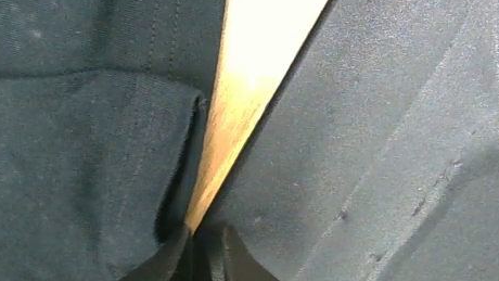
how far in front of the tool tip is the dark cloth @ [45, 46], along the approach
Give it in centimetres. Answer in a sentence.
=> The axial distance from the jaws to the dark cloth @ [45, 46] is 3.6 centimetres.
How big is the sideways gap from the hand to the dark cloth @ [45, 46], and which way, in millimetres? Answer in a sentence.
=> The arm's lateral step to align the jaws with the dark cloth @ [45, 46] is 50 millimetres to the left.
